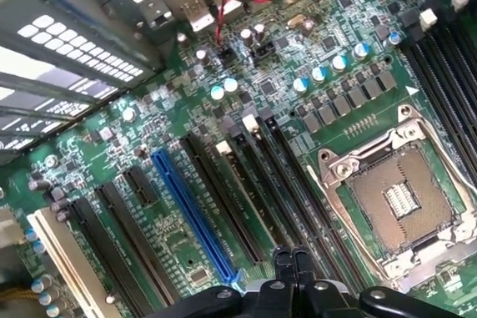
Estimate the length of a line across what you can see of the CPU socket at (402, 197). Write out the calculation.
True span ≈ 8.4 cm
Opposite edges: (369, 141), (441, 262)
Span in the image = √((441 − 369)² + (262 − 141)²) = 141 px
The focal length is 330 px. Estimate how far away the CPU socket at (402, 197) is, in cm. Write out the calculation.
Depth = focal length × true span / span in the image = 330 × 8.4 / 141 = 19.7 cm
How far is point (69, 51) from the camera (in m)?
0.133
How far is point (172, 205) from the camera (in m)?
0.209
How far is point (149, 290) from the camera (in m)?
0.212
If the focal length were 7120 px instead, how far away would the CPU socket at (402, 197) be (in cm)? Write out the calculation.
Depth = focal length × true span / span in the image = 7120 × 8.4 / 141 = 424.2 cm
